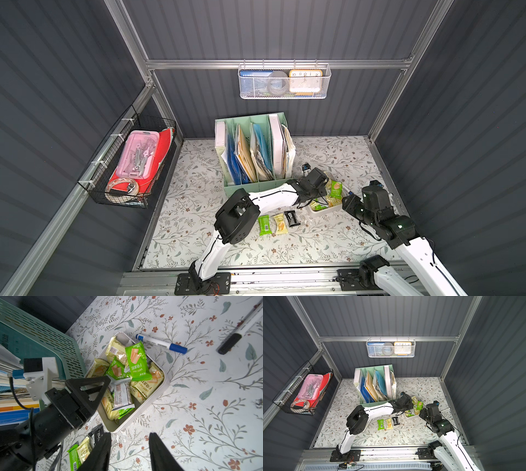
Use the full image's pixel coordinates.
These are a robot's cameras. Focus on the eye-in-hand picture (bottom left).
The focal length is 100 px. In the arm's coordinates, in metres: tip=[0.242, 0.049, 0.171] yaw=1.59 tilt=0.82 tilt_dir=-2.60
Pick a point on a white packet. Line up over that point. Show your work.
White packet: at (122, 394)
Going straight down, the gripper lands at: (163, 418)
Error right in the image ≈ -0.085 m
Error up in the image ≈ 0.053 m
Image right, in the arm's axes = (cos(yaw), sin(yaw)) = (cos(1.59), sin(1.59)) = (-0.019, 1.000)
Image up, in the arm's axes = (-sin(yaw), cos(yaw)) = (-1.000, -0.019)
Move = error right × image right + error up × image up = -0.085 × (-0.019, 1.000) + 0.053 × (-1.000, -0.019) = (-0.051, -0.086) m
Goal = tip + move = (0.242, 0.049) + (-0.051, -0.086) = (0.191, -0.037) m
Length of the move = √((-0.051)² + (-0.086)²) = 0.100 m
Lined up before moving (within 0.02 m)? 0.100 ≥ 0.02, so no
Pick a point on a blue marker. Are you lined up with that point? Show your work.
Blue marker: at (160, 343)
Going straight down, the gripper lands at: (163, 418)
Error right in the image ≈ 0.005 m, ignoring height (the point only appears left of the landing spot because of the viewpoint)
Error up in the image ≈ 0.174 m
Image right, in the arm's axes = (cos(yaw), sin(yaw)) = (cos(1.59), sin(1.59)) = (-0.019, 1.000)
Image up, in the arm's axes = (-sin(yaw), cos(yaw)) = (-1.000, -0.019)
Move = error right × image right + error up × image up = 0.005 × (-0.019, 1.000) + 0.174 × (-1.000, -0.019) = (-0.174, 0.002) m
Goal = tip + move = (0.242, 0.049) + (-0.174, 0.002) = (0.068, 0.051) m
Length of the move = √((-0.174)² + 0.002²) = 0.174 m
Lined up (within 0.02 m)? 0.174 ≥ 0.02, so no
